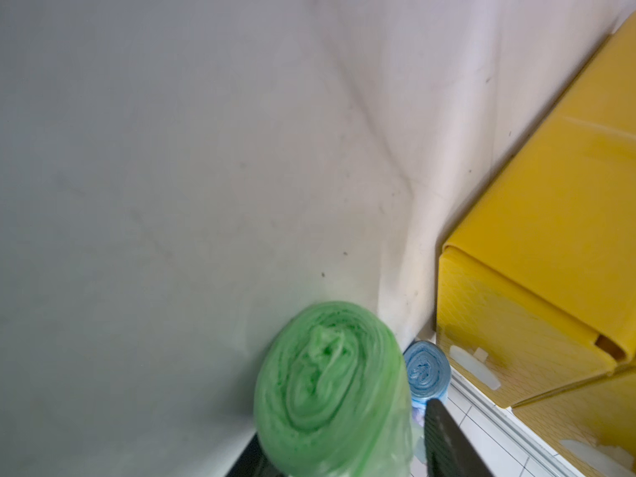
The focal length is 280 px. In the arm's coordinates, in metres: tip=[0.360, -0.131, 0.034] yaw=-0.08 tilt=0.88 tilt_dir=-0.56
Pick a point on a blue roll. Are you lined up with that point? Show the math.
Blue roll: pixel (427, 368)
Going straight down, the gripper lands at: (350, 410)
Gap right in the image ≈ 0.070 m
Gap up in the image ≈ -0.088 m (as if seen from straight overhead; perspective puts the point's pixel above the landing spot)
Image right, in the arm's axes = (cos(yaw), sin(yaw)) = (cos(-0.08), sin(-0.08)) = (0.997, -0.080)
Image up, in the arm's axes = (-sin(yaw), cos(yaw)) = (0.080, 0.997)
Move = gap right × image right + gap up × image up = 0.070 × (0.997, -0.080) + (-0.088) × (0.080, 0.997) = (0.063, -0.093) m
Goal = tip + move = (0.360, -0.131) + (0.063, -0.093) = (0.423, -0.224) m
Distance to move = √(0.063² + (-0.093)²) = 0.112 m
Lined up (within 0.02 m)? 0.112 ≥ 0.02, so no
